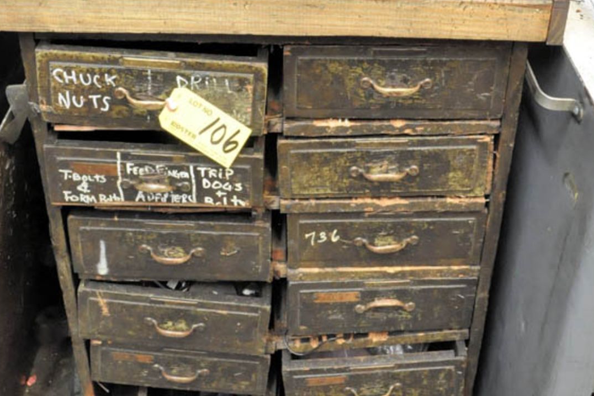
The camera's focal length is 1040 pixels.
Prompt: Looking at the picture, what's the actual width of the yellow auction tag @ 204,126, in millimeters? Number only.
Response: 68

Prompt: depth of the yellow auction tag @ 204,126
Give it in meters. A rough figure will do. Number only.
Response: 1.56

